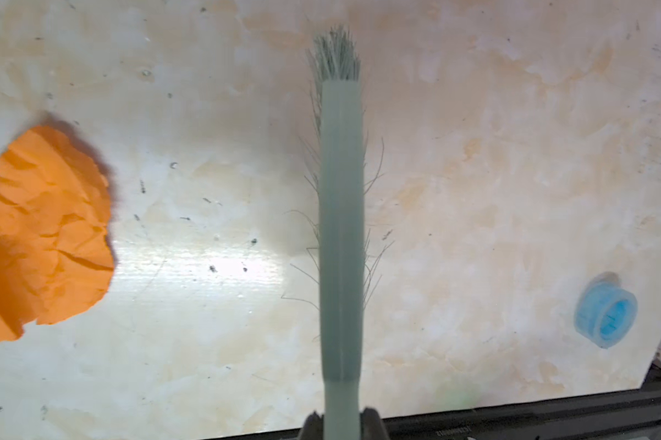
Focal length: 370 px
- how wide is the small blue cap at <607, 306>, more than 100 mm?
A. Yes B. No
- B. No
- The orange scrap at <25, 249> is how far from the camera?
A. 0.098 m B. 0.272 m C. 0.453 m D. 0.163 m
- D. 0.163 m
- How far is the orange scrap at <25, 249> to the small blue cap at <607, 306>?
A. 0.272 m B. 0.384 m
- B. 0.384 m
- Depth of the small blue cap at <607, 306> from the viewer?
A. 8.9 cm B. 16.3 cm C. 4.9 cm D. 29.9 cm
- D. 29.9 cm
